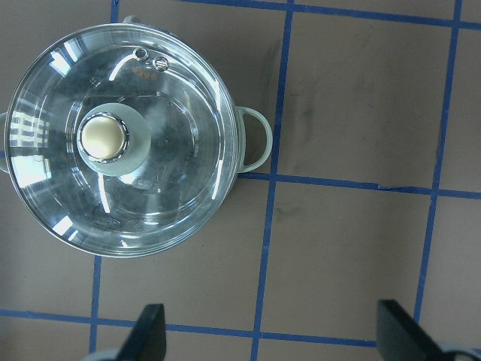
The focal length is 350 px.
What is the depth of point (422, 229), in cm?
51.1
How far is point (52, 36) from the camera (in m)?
0.483
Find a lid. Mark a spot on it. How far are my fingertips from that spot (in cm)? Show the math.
Where the fingertips would meet: pixel (268, 308), depth ≈ 16.0 cm
Lid: pixel (173, 150), depth ≈ 40.9 cm
Forward = object depth − fingertip depth = 40.9 − 16.0 = 24.9 cm
Right of the fingertips ≈ -9.5 cm
Down from the fingertips ≈ -9.2 cm
Straight-line distance = √(forward² + right² + down²) = √(24.9² + (-9.5)² + (-9.2)²) = 28.2 cm
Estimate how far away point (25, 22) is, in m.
0.481
